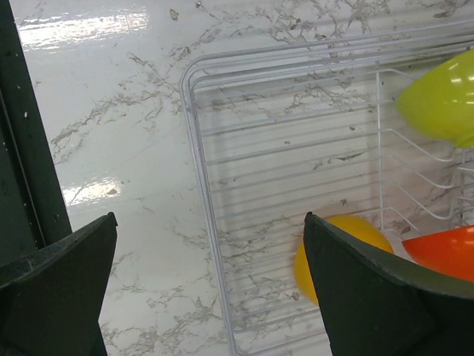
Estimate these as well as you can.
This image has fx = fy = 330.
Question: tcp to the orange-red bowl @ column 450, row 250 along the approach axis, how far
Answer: 64mm ahead.

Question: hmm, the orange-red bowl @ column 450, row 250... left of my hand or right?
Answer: Right for the orange-red bowl @ column 450, row 250.

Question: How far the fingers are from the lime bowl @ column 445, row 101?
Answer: It's 253mm.

